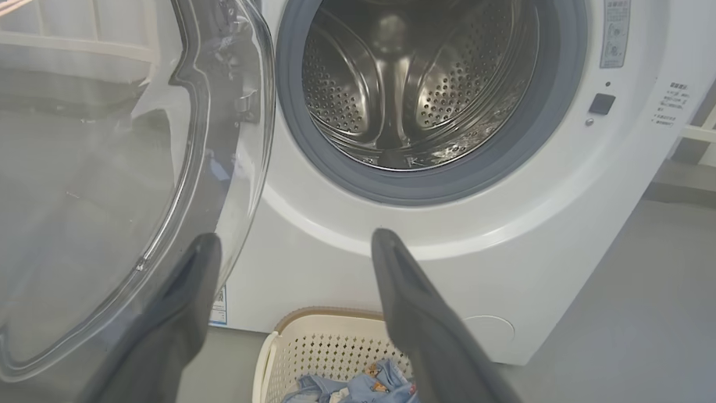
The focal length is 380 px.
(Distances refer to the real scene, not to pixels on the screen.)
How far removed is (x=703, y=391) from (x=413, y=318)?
930 mm

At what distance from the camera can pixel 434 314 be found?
0.085 m

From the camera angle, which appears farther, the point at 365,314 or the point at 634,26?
the point at 365,314

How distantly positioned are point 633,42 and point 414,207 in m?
0.288

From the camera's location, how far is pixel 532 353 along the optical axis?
2.219 feet

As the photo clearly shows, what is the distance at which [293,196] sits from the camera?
500 mm

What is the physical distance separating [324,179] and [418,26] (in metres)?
0.206

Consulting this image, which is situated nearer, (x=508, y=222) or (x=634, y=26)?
(x=634, y=26)

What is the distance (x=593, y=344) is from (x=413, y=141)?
0.570 meters

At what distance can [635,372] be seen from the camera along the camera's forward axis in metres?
0.750

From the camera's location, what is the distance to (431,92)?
0.472 m

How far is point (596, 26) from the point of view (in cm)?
39.8

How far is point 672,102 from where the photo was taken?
437 mm

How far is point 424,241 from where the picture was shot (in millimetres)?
554

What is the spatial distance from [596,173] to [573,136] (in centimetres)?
5.3

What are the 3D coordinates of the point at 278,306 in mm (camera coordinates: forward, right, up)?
(604, -123, -163)

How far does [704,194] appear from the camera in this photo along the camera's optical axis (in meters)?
1.429

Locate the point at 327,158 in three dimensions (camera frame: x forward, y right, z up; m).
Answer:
(0.476, -0.037, 0.053)

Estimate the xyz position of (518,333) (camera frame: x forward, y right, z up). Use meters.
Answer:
(0.644, 0.243, -0.200)

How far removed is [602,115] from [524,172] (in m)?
0.101

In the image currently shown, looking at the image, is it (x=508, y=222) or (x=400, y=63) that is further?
(x=508, y=222)
